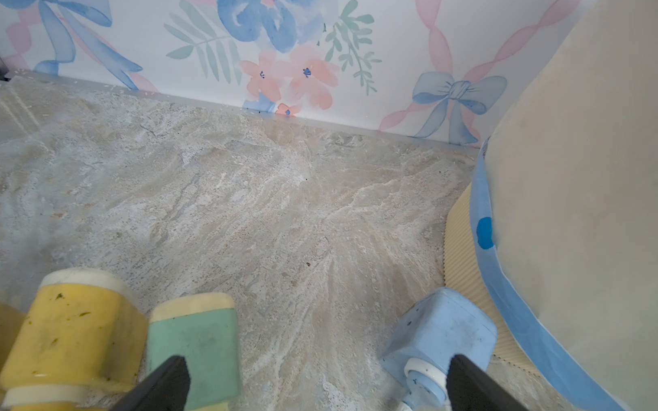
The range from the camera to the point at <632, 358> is 0.173 m.
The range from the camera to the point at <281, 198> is 0.340 m.
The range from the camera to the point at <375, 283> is 0.301 m.
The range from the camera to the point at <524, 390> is 0.272 m.
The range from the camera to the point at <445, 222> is 0.378 m.
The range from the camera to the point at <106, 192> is 0.292 m.
